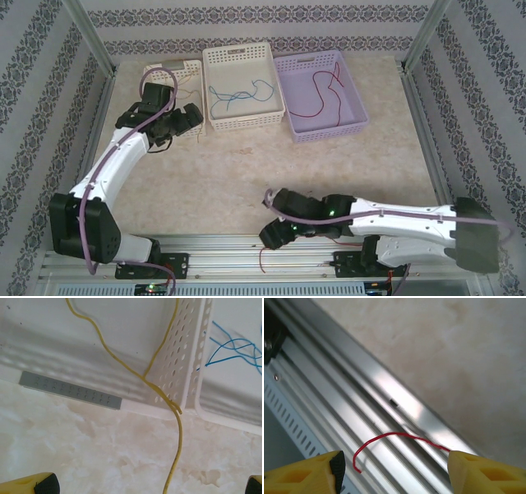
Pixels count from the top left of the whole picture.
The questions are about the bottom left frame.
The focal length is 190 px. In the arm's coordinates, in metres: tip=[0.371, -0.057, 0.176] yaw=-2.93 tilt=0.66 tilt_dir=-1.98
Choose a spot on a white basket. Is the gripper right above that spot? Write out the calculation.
White basket: pixel (184, 355)
Spot straight below the gripper: (99, 449)
Error right in the picture ≈ 0.082 m
Error up in the picture ≈ 0.111 m
Picture right, in the arm's axes = (cos(yaw), sin(yaw)) = (cos(-2.93), sin(-2.93)) = (-0.978, -0.210)
Picture up, in the arm's axes = (-sin(yaw), cos(yaw)) = (0.210, -0.978)
Move = error right × picture right + error up × picture up = 0.082 × (-0.978, -0.210) + 0.111 × (0.210, -0.978) = (-0.057, -0.126) m
Target = tip + move = (0.371, -0.057) + (-0.057, -0.126) = (0.314, -0.183) m
Distance to move = √((-0.057)² + (-0.126)²) = 0.138 m
Lined up (within 0.02 m)? 0.138 ≥ 0.02, so no
